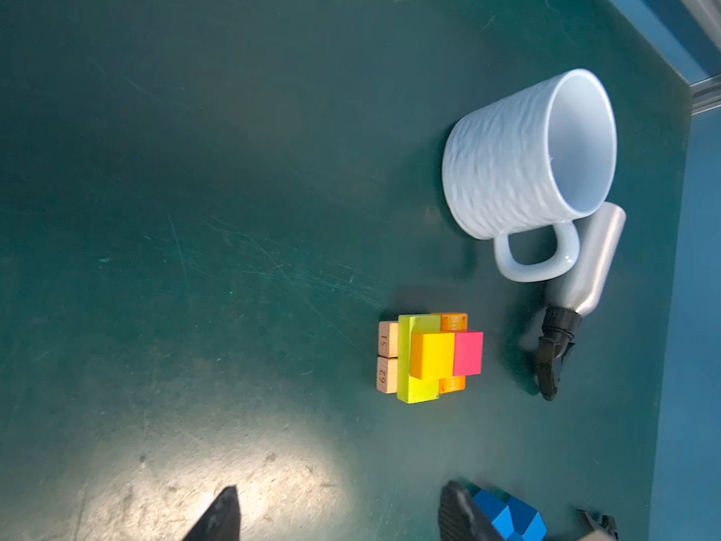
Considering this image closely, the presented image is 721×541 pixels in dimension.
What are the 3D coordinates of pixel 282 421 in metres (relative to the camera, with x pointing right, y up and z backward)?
(-0.053, -0.096, -0.218)

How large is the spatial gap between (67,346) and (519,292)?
14.43 inches

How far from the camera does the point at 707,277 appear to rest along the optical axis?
21.16 inches

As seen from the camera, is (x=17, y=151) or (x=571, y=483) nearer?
(x=17, y=151)

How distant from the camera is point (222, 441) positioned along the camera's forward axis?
19.7 cm

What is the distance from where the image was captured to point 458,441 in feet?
1.004

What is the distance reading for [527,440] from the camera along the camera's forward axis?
36.2cm

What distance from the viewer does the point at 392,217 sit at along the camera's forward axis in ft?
0.886

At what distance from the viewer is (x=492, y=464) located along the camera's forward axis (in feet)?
1.086

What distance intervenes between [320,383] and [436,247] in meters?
0.144

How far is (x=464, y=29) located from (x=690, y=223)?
502mm

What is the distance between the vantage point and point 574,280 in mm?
340

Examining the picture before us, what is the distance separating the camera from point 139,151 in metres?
0.181

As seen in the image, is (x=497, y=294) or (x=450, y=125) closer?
(x=450, y=125)

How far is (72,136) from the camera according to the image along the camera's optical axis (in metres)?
0.166

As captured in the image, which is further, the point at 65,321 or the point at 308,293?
the point at 308,293

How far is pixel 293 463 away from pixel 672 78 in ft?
2.205

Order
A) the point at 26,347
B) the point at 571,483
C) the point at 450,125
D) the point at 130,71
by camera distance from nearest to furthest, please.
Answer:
the point at 26,347, the point at 130,71, the point at 450,125, the point at 571,483

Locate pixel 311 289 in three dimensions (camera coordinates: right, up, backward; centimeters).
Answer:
(-3.5, -1.4, -23.2)

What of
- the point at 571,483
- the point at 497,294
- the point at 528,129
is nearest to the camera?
the point at 528,129

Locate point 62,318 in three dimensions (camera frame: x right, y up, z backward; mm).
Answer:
(-151, -22, -159)

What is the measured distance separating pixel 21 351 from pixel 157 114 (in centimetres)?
13.2

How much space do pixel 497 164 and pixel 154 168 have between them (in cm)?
22.0
